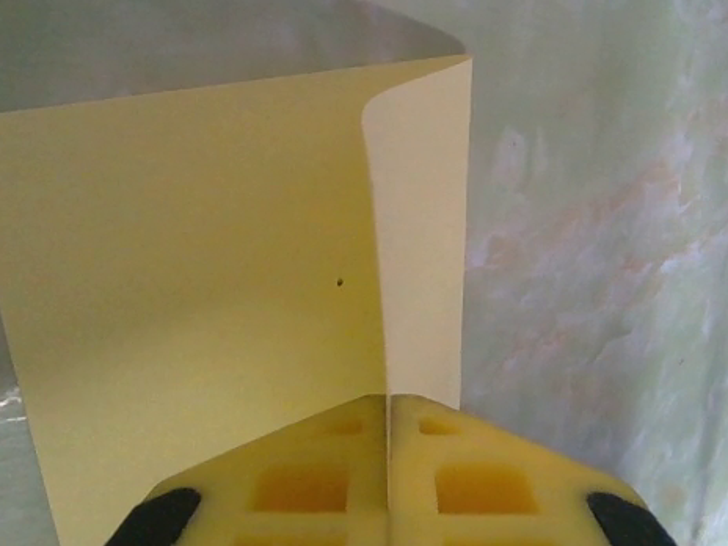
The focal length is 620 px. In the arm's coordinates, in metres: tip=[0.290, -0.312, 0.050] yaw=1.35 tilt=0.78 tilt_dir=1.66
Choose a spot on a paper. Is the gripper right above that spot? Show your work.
Paper: pixel (203, 251)
Going straight down, the gripper lands at: (272, 313)
Error right in the picture ≈ -0.013 m
Error up in the picture ≈ 0.016 m
Picture right, in the arm's axes = (cos(yaw), sin(yaw)) = (cos(1.35), sin(1.35)) = (0.219, 0.976)
Picture up, in the arm's axes = (-sin(yaw), cos(yaw)) = (-0.976, 0.219)
Move = error right · picture right + error up · picture up = -0.013 · (0.219, 0.976) + 0.016 · (-0.976, 0.219) = (-0.018, -0.009) m
Goal = tip + move = (0.290, -0.312) + (-0.018, -0.009) = (0.272, -0.321) m
Length of the move = √((-0.018)² + (-0.009)²) = 0.02012 m
Lined up (within 0.02 m)? 0.02012 ≥ 0.02, so no
